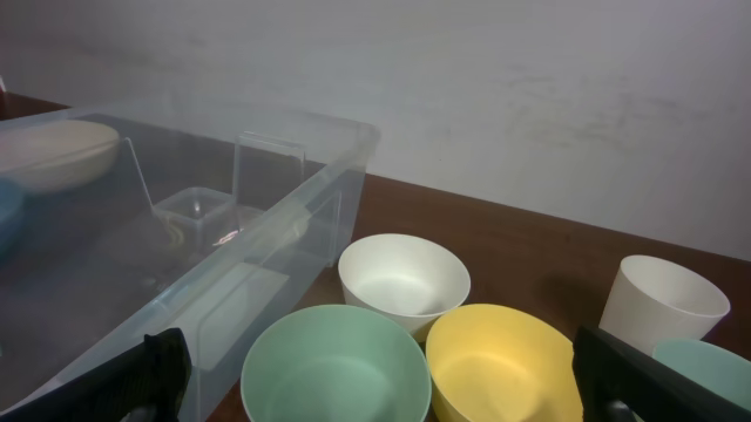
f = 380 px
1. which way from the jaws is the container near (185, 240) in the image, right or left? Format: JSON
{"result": "left"}
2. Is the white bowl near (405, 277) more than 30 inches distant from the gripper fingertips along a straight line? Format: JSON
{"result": false}
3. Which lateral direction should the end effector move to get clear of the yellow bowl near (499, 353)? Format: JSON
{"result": "left"}
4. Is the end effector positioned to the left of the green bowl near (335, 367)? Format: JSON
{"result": false}
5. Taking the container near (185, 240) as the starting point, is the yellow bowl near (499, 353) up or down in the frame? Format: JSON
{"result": "down"}
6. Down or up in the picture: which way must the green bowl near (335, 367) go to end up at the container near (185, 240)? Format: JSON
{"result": "up"}
